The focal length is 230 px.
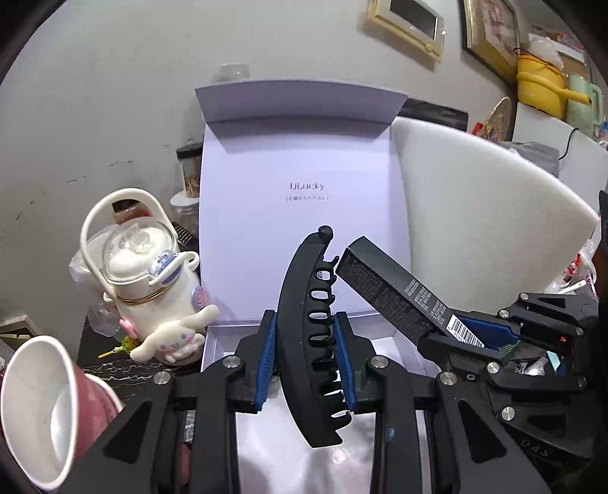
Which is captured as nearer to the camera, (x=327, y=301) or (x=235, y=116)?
(x=327, y=301)

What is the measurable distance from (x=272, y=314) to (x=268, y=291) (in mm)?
109

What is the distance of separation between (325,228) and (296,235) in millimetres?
84

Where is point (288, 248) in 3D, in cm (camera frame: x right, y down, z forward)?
(-1.4, -0.8, 22.5)

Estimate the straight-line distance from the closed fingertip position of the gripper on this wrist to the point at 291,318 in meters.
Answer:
0.021

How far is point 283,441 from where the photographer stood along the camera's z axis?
172 mm

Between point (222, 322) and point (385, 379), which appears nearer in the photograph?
point (385, 379)

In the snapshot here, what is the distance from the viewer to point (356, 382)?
0.071 meters

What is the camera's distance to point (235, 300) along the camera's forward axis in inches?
8.64

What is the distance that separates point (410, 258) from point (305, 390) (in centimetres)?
20.9

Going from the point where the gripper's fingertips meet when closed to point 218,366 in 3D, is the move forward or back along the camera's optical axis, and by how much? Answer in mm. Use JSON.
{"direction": "back", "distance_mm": 57}

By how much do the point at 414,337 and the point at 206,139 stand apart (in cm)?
26.7

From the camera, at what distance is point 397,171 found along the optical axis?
0.240 meters

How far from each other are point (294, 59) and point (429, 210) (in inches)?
13.34

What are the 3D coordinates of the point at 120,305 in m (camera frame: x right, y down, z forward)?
(-0.164, 0.044, 0.159)

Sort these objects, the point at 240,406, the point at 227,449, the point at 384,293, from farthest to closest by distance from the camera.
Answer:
the point at 384,293 → the point at 240,406 → the point at 227,449

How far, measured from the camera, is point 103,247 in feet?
0.492

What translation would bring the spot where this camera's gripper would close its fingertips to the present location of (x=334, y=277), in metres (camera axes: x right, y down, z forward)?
(0.018, -0.023, 0.002)

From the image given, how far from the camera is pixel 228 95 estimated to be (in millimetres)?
185

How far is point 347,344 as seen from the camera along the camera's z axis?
9.0cm

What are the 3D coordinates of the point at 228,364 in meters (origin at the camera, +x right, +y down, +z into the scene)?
(-0.027, 0.039, 0.075)

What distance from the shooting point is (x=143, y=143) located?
0.289 m

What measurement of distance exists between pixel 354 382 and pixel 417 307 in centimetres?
6.4

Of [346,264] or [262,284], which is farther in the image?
[262,284]

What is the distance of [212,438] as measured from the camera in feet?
0.143

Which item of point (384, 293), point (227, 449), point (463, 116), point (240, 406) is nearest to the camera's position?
point (227, 449)

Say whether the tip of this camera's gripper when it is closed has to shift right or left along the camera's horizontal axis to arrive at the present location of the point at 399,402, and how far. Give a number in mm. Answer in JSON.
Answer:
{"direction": "right", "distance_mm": 29}
